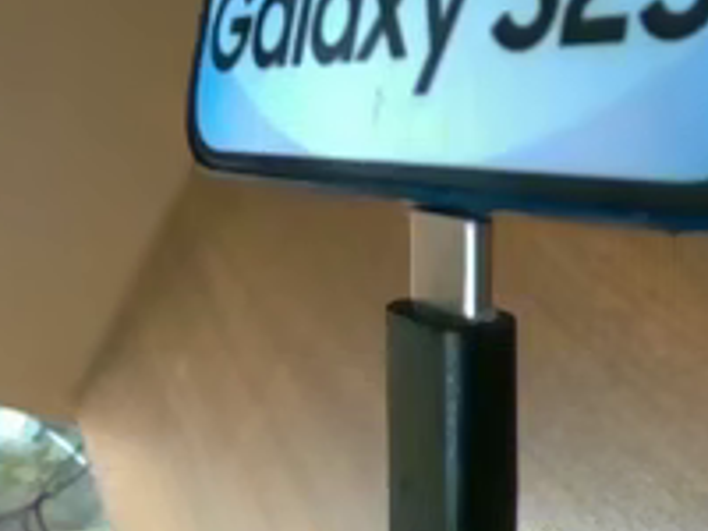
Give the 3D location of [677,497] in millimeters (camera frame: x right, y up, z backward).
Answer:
(107, -76, -374)

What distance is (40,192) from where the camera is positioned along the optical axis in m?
0.815

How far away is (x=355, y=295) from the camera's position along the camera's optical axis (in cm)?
59.1

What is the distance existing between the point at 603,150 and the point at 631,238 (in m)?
0.376

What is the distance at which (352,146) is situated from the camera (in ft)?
0.302

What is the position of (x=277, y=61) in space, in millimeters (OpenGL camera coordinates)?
(-7, 18, -103)

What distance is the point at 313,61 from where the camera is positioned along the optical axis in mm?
98

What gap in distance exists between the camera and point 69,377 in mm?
873

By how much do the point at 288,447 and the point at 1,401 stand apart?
34.9cm

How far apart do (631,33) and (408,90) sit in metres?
0.022

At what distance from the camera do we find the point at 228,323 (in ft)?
2.310

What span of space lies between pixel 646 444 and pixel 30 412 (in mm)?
588

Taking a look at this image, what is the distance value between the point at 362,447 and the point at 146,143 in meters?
0.367

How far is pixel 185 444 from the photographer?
695mm

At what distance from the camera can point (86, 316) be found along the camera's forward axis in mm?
860

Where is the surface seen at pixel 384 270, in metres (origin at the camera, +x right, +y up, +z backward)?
(0.017, -0.002, -0.576)

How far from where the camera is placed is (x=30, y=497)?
2.693m

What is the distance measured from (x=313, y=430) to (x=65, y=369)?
0.347m

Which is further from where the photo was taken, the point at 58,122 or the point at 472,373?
the point at 58,122
